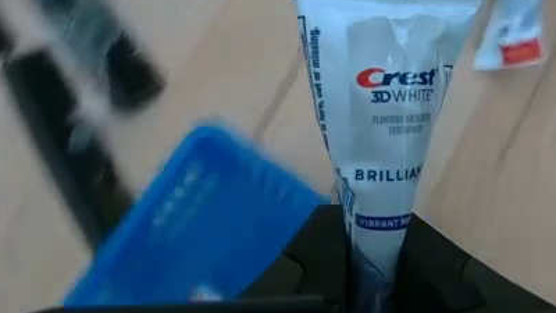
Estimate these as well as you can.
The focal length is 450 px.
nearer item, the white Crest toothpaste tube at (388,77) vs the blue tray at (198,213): the white Crest toothpaste tube
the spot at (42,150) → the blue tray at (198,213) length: 3.2 inches
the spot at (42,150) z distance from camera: 9.1 inches
